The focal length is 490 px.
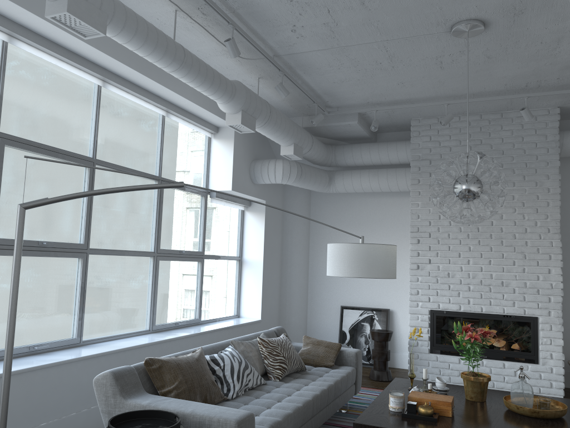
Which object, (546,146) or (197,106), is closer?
(197,106)

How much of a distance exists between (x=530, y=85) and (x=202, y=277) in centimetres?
409

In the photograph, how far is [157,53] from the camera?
3.45 m

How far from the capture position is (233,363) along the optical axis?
3596 mm

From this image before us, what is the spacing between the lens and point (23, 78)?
18.6 metres

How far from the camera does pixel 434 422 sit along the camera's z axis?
3002 mm

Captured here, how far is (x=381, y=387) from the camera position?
549cm

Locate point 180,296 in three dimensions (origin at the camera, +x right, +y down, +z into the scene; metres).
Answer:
(-7.94, 6.29, 37.56)

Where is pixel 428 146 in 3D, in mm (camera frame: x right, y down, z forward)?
(1793, -843, 6150)

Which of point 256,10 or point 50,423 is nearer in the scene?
point 50,423

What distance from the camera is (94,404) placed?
379 cm

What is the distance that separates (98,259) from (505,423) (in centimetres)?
2038

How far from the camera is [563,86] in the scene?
5.01 m

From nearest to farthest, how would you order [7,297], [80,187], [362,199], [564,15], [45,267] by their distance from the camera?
[564,15] → [362,199] → [7,297] → [45,267] → [80,187]

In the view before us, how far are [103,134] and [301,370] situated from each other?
19596 mm

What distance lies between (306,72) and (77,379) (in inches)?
134

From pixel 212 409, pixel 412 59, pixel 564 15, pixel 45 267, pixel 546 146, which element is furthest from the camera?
pixel 45 267

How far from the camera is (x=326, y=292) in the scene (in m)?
7.09

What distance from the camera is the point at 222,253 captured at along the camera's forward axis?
128ft

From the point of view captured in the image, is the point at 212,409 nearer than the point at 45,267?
Yes

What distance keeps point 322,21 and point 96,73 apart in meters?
1.91

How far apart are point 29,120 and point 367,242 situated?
1590 cm

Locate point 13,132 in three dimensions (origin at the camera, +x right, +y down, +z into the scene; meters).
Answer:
(-9.78, -2.92, 17.80)
